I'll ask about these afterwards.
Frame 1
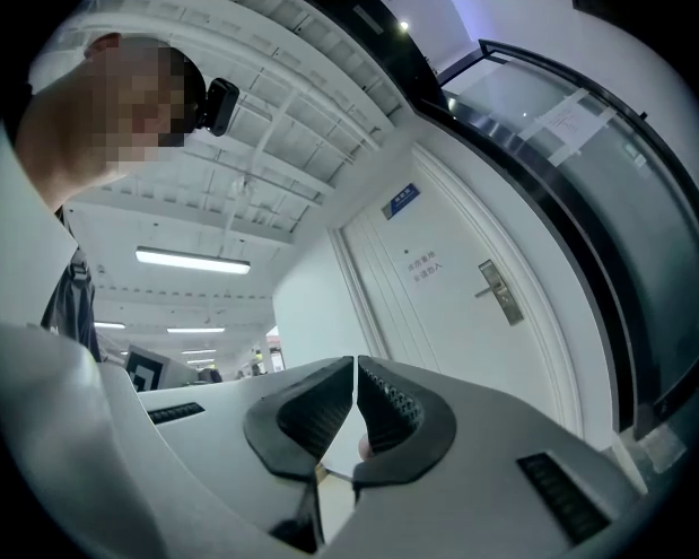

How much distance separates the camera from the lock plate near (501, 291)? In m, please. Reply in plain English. It's roughly 0.638 m from the lens.
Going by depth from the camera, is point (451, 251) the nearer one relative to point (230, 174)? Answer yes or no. yes
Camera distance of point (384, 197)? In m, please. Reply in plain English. Somewhere near 1.173 m.
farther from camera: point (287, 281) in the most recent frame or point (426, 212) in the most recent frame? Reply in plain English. Point (287, 281) in the most recent frame is further.
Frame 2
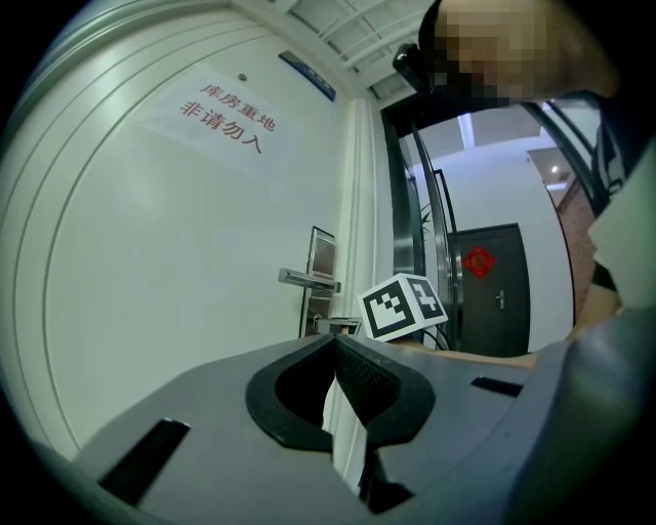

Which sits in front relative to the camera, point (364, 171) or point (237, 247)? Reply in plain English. Looks like point (237, 247).
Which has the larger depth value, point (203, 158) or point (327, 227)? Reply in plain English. The more distant is point (327, 227).
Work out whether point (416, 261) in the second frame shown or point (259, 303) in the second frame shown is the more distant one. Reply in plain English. Point (416, 261) in the second frame shown is further away.
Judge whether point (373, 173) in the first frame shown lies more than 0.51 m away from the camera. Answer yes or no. yes
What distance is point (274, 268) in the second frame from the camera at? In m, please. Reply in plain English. Its depth is about 0.264 m.
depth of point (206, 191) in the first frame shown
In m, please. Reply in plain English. 1.205 m, roughly.
